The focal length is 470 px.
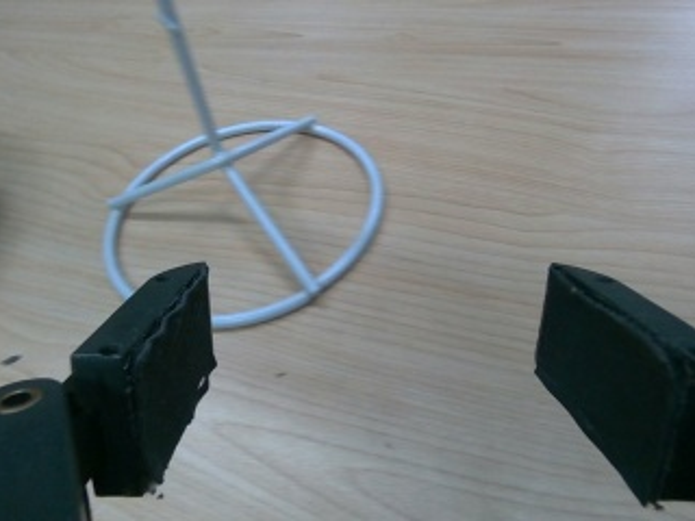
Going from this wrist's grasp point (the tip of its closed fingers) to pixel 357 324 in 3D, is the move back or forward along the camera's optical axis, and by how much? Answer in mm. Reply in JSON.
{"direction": "forward", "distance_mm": 69}

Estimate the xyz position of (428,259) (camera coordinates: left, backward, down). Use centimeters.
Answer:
(-3.4, -19.8, 0.0)

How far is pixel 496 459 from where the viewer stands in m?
0.15

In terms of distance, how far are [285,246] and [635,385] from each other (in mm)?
143

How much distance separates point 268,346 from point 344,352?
0.03 m

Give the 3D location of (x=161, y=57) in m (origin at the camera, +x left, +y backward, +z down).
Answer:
(0.140, -0.350, -0.153)

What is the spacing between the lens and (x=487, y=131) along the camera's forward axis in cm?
24.7

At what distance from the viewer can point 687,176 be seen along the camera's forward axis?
21.0cm

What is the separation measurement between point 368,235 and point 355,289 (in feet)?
0.09

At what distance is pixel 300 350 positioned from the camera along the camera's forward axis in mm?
178

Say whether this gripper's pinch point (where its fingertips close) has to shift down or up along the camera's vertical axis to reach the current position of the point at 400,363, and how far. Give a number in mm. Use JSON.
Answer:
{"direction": "down", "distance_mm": 31}

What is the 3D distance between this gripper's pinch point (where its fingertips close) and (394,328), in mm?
70

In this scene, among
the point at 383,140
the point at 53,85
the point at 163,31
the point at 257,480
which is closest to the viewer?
the point at 257,480

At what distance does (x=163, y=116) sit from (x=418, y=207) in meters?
0.18

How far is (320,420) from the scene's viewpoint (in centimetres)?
16.0

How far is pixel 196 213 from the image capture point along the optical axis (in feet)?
0.76

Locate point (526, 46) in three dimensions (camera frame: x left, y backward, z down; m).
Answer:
(-0.111, -0.295, -0.133)

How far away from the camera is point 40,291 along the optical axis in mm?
211

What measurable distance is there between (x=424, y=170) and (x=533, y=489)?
14.7 cm

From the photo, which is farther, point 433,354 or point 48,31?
point 48,31

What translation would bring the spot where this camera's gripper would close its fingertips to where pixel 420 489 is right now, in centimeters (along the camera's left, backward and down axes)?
(-1.6, -3.0, 6.3)

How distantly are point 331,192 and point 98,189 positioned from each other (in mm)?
131

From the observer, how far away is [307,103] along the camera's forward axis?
28.5 centimetres

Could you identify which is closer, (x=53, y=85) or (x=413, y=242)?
(x=413, y=242)

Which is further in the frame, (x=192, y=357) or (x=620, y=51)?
(x=620, y=51)

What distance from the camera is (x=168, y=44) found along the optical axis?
363 millimetres

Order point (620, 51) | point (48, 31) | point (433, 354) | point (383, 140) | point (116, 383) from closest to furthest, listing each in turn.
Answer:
point (116, 383) < point (433, 354) < point (383, 140) < point (620, 51) < point (48, 31)
